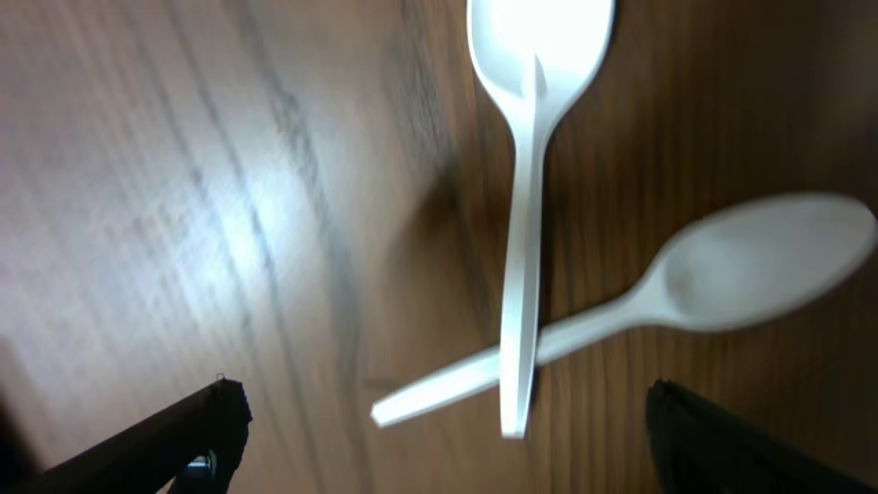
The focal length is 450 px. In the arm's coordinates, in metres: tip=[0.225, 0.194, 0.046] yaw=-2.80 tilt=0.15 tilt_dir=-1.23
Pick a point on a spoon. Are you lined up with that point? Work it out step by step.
Spoon: pixel (757, 258)
Spot straight below the gripper: (439, 294)
Gap right in the picture: about 0.097 m
Gap up in the picture: about 0.019 m
Picture right, in the arm's axes = (cos(yaw), sin(yaw)) = (cos(-2.80), sin(-2.80)) = (-0.942, -0.335)
Picture up, in the arm's axes = (-sin(yaw), cos(yaw)) = (0.335, -0.942)
Move = gap right * picture right + gap up * picture up = 0.097 * (-0.942, -0.335) + 0.019 * (0.335, -0.942) = (-0.085, -0.050) m
Target = tip + move = (0.225, 0.194) + (-0.085, -0.050) = (0.140, 0.144) m
Distance to move = sqrt((-0.085)^2 + (-0.050)^2) = 0.099 m
Lined up (within 0.02 m)? 0.099 >= 0.02, so no
